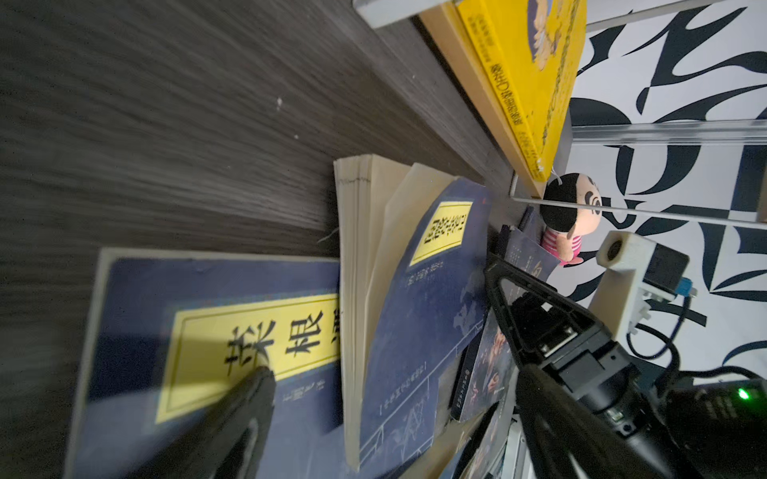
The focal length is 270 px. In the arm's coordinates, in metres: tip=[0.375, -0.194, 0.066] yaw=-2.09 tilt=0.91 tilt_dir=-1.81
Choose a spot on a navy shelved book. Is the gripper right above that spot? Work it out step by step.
Navy shelved book: pixel (193, 316)
Going straight down, the gripper lands at: (325, 341)
Error right in the image ≈ -0.043 m
Error up in the image ≈ 0.031 m
Image right, in the arm's axes = (cos(yaw), sin(yaw)) = (cos(-2.09), sin(-2.09)) = (-0.496, -0.868)
Image up, in the arm's axes = (-sin(yaw), cos(yaw)) = (0.868, -0.496)
Move = error right × image right + error up × image up = -0.043 × (-0.496, -0.868) + 0.031 × (0.868, -0.496) = (0.048, 0.022) m
Target = tip + move = (0.375, -0.194) + (0.048, 0.022) = (0.423, -0.172) m
Distance to move = √(0.048² + 0.022²) = 0.053 m
Lined up (within 0.02 m)? 0.053 ≥ 0.02, so no
